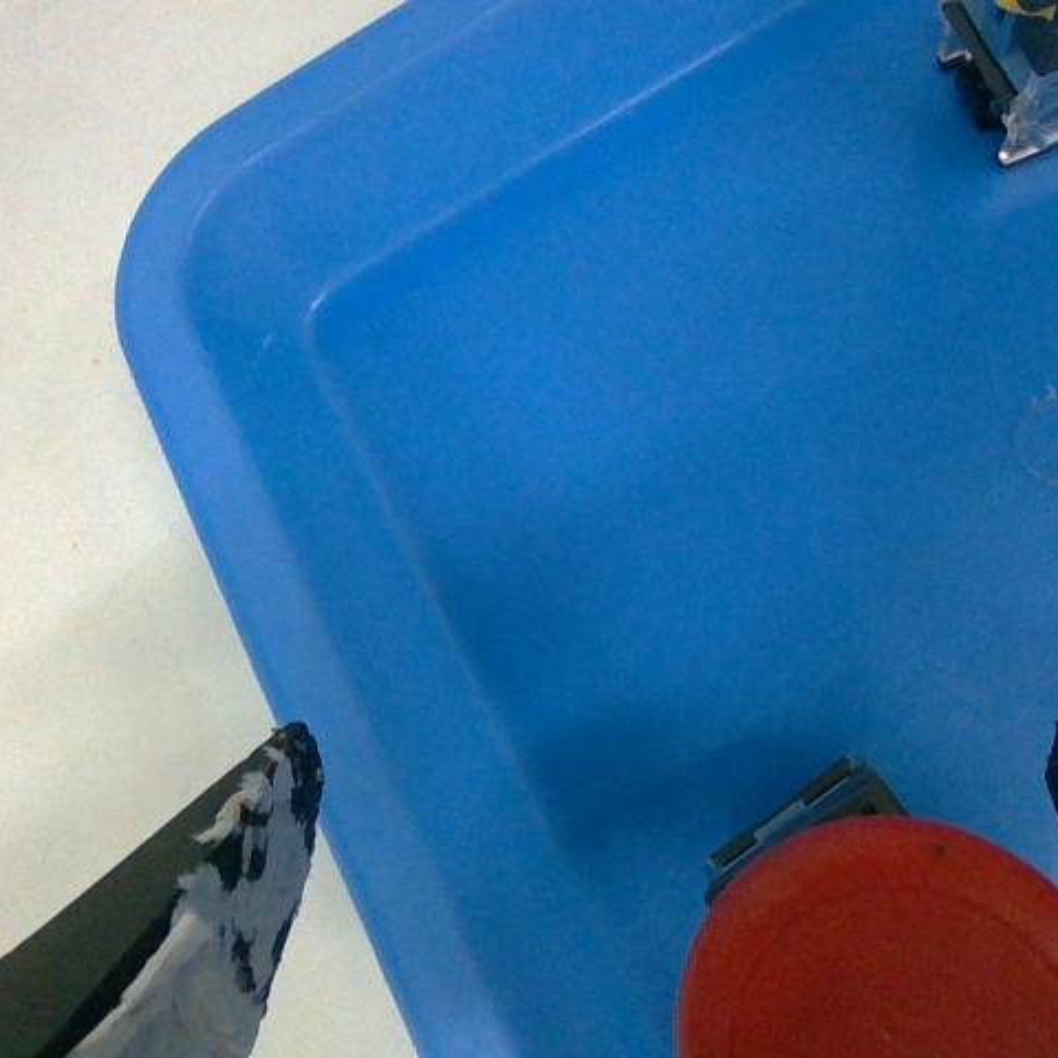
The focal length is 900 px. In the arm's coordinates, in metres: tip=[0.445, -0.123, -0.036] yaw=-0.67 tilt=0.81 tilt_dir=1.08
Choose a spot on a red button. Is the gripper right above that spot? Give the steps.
Red button: at (895, 942)
Spot straight below the gripper: (725, 763)
Gap right in the picture ~ 0.018 m
Gap up in the picture ~ -0.015 m
Picture right, in the arm's axes = (cos(yaw), sin(yaw)) = (cos(-0.67), sin(-0.67)) = (0.784, -0.621)
Picture up, in the arm's axes = (-sin(yaw), cos(yaw)) = (0.621, 0.784)
Move = gap right * picture right + gap up * picture up = 0.018 * (0.784, -0.621) + (-0.015) * (0.621, 0.784) = (0.005, -0.023) m
Target = tip + move = (0.445, -0.123) + (0.005, -0.023) = (0.450, -0.146) m
Distance to move = sqrt(0.005**2 + (-0.023)**2) = 0.024 m
Lined up (within 0.02 m)? 0.024 >= 0.02, so no
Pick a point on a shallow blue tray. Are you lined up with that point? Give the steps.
Shallow blue tray: at (552, 395)
Spot straight below the gripper: (725, 763)
Gap right in the picture ~ -0.028 m
Gap up in the picture ~ 0.068 m
Picture right, in the arm's axes = (cos(yaw), sin(yaw)) = (cos(-0.67), sin(-0.67)) = (0.784, -0.621)
Picture up, in the arm's axes = (-sin(yaw), cos(yaw)) = (0.621, 0.784)
Move = gap right * picture right + gap up * picture up = -0.028 * (0.784, -0.621) + 0.068 * (0.621, 0.784) = (0.020, 0.071) m
Target = tip + move = (0.445, -0.123) + (0.020, 0.071) = (0.465, -0.052) m
Distance to move = sqrt(0.020**2 + 0.071**2) = 0.074 m
Lined up (within 0.02 m)? 0.074 >= 0.02, so no
